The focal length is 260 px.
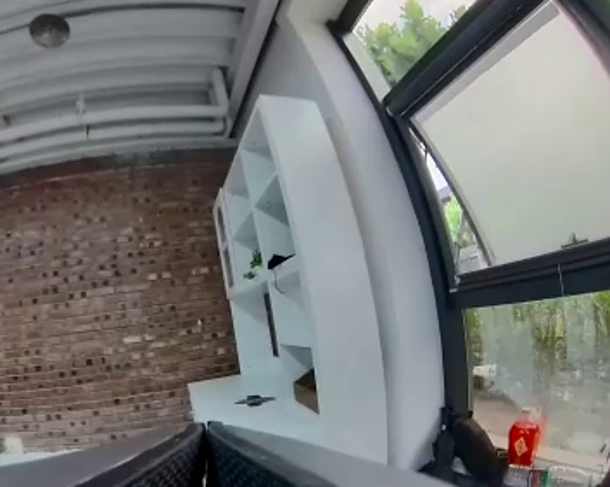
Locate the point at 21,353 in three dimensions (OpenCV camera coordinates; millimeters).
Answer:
(-1758, 645, 904)

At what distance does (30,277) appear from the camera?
1.082m

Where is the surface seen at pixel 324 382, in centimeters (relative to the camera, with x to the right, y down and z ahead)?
(7.6, 40.2, 72.7)

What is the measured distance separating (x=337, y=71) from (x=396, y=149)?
46.2cm

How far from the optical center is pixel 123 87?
1.517 m

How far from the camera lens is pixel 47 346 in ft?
3.344

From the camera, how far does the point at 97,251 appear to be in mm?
1381

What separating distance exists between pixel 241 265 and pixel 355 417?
96.5cm

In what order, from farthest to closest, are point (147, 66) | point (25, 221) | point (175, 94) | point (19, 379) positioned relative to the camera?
point (175, 94), point (147, 66), point (25, 221), point (19, 379)

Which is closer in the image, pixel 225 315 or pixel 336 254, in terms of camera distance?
pixel 336 254

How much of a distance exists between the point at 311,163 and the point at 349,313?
0.523 m

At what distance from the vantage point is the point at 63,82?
4.013 ft

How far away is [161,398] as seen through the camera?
130.6 centimetres

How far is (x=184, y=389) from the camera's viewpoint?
1.398 meters

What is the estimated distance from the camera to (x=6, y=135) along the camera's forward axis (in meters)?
0.924

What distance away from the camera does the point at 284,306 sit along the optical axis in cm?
103.6

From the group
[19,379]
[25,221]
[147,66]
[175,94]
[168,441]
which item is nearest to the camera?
[168,441]

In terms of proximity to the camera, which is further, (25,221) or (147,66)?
(147,66)

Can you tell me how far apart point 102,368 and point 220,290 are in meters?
0.973

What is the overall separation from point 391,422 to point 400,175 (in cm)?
95.4

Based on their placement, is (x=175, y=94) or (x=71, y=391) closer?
(x=71, y=391)

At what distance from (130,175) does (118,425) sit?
1.825m

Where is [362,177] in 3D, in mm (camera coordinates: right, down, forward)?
(216, -247, 1034)
